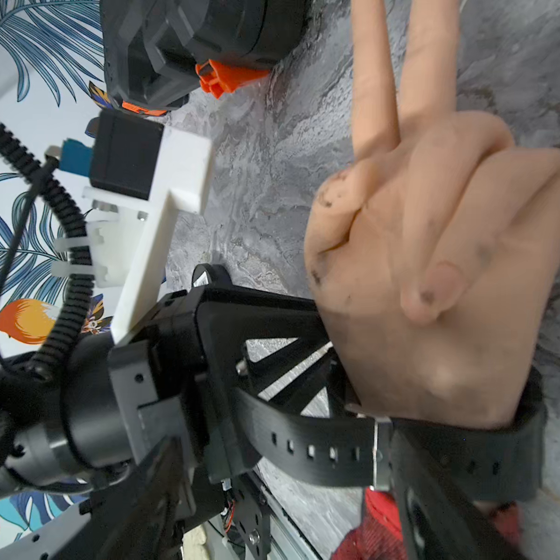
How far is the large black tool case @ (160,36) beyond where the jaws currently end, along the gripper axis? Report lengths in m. 0.213 metres.
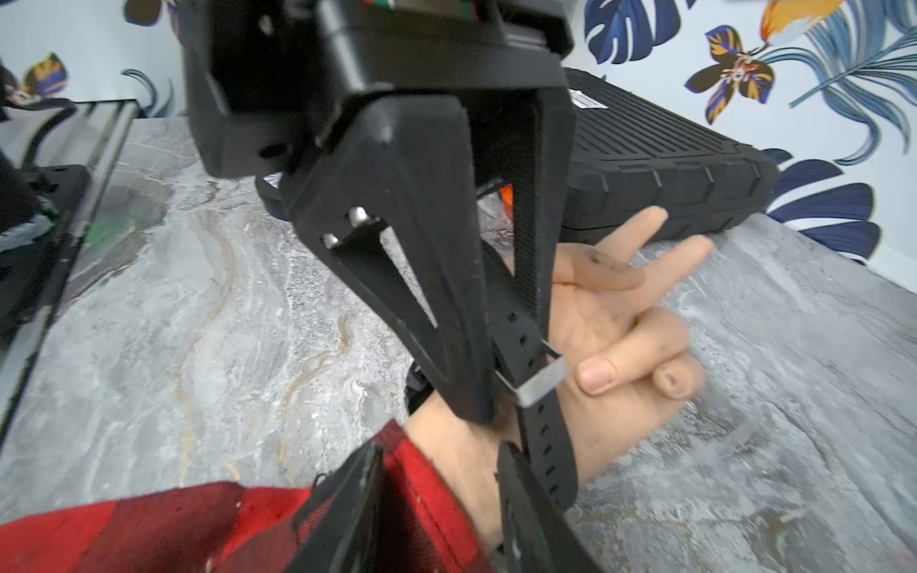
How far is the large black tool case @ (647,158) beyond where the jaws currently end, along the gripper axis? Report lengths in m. 0.259 metres.
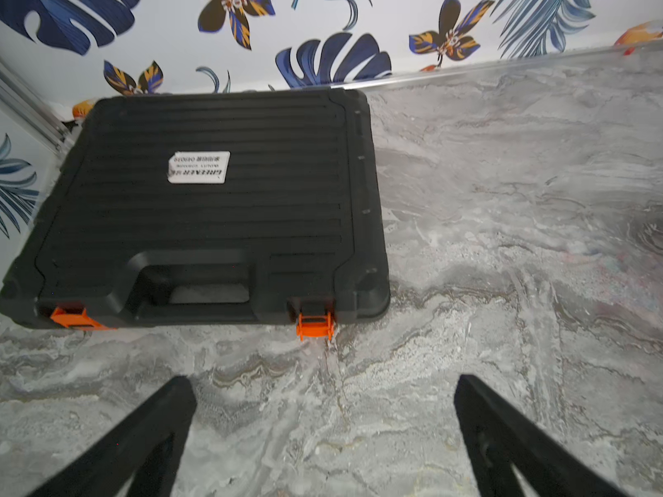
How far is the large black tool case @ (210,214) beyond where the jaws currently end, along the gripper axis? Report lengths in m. 0.195 metres.
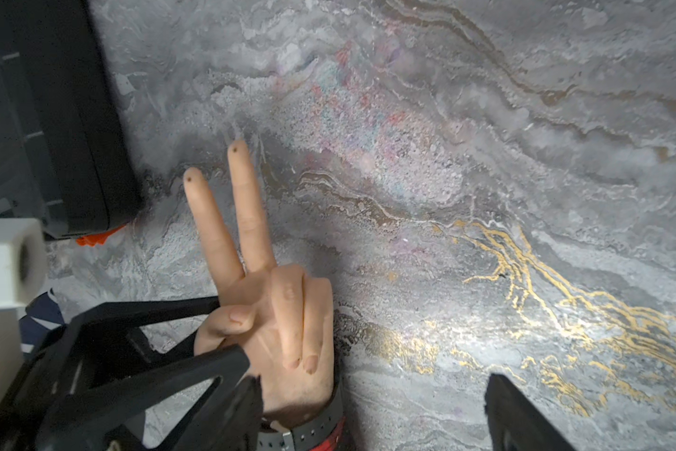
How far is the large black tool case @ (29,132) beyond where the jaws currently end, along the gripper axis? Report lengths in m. 0.225 metres.
